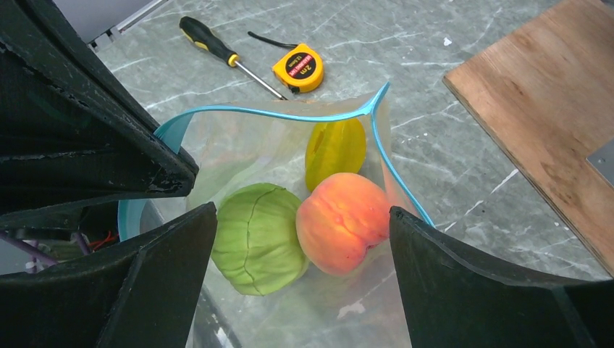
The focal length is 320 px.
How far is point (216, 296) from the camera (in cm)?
36.3
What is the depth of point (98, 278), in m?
0.069
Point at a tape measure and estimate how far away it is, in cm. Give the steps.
Position in the image: (299, 68)
Edges: (272, 69), (298, 44)
Span in pixels = sqrt((298 - 272)**2 + (69 - 44)**2) = 36 px
Real span ~ 4.8 cm
Depth = focal length * real span / span in pixels = 320 * 4.8 / 36 = 42.7 cm
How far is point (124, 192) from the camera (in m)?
0.122
